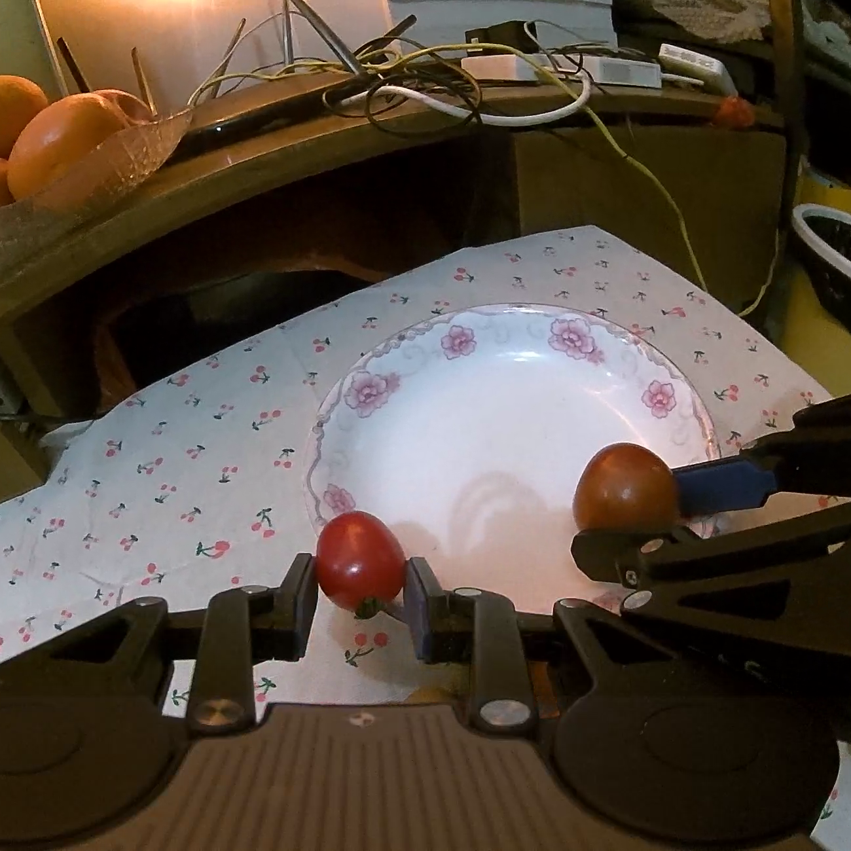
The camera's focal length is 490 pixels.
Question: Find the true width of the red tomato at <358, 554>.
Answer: 2.7 centimetres

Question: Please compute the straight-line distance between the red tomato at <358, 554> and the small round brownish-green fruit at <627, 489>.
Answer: 9.0 centimetres

